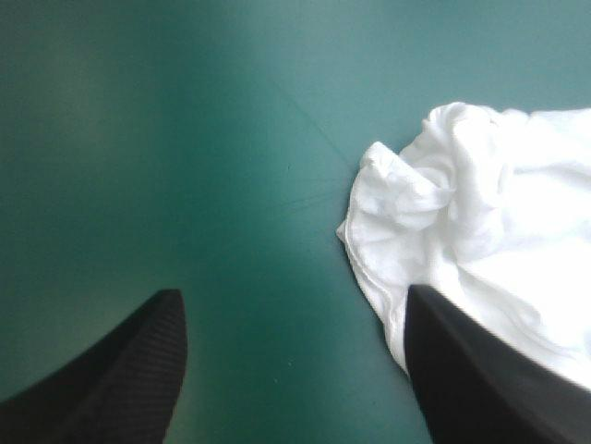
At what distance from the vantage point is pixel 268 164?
31.1cm

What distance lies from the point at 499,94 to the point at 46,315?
332 millimetres

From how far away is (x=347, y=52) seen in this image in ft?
1.061

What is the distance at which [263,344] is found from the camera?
0.953ft

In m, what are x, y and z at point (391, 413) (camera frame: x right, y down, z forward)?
(0.061, 0.131, 0.282)

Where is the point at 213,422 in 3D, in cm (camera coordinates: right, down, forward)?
(-4.8, 13.7, 28.4)

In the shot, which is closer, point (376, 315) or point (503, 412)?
point (503, 412)

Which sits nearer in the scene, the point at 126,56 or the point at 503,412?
the point at 503,412

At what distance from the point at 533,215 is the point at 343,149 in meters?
0.124

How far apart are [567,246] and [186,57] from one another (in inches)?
11.10

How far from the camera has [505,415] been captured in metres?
0.068

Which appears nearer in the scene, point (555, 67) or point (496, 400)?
point (496, 400)

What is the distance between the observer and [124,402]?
0.081 metres

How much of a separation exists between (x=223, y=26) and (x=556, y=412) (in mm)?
321

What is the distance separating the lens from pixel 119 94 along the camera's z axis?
1.068 ft

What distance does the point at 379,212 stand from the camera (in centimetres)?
28.7

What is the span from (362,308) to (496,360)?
21.6cm

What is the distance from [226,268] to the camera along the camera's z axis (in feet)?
0.981

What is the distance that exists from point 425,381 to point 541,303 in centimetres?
21.4

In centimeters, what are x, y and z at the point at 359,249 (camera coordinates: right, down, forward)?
(4.2, 3.1, 28.6)

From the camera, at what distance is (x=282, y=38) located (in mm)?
328
